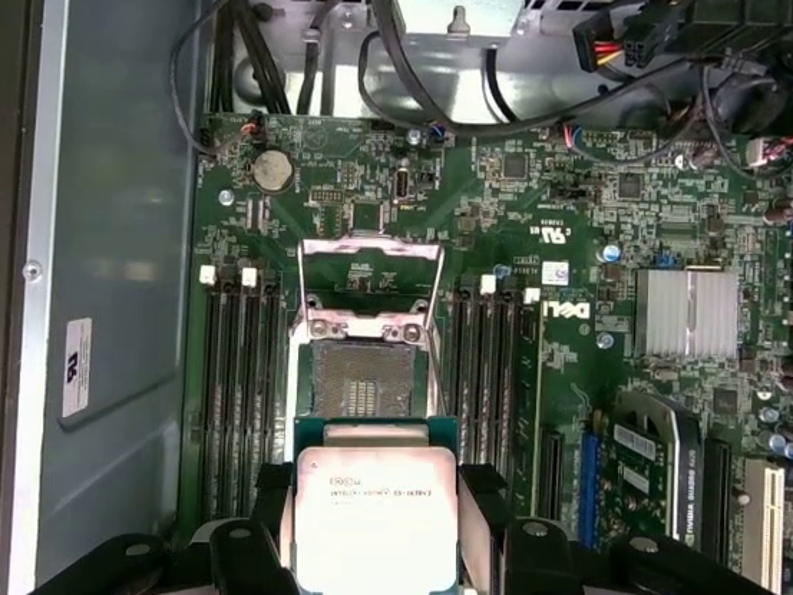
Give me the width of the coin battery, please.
The width of the coin battery is 2.2 cm.

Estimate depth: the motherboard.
In camera coordinates, the motherboard has a depth of 28.7 cm.

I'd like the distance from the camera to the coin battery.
The distance between the camera and the coin battery comes out to 28.7 cm.

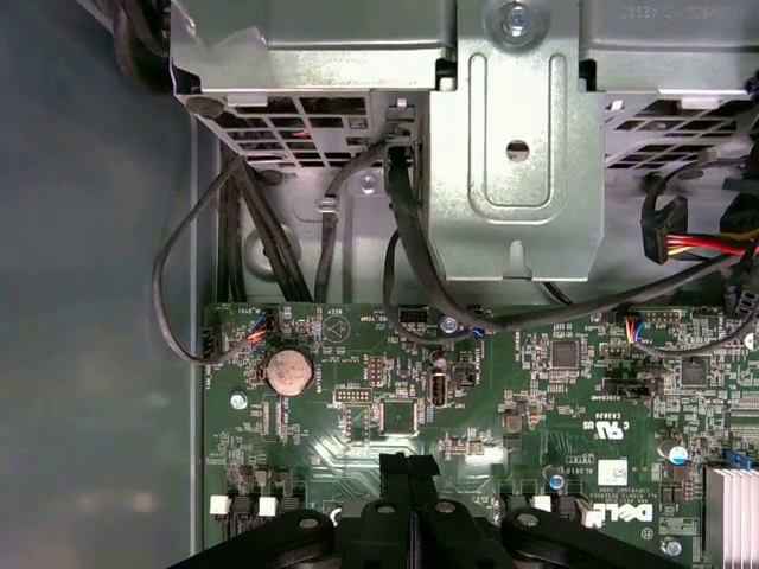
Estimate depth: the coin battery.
In camera coordinates, the coin battery has a depth of 20.5 cm.

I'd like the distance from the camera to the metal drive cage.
The distance between the camera and the metal drive cage comes out to 12.9 cm.

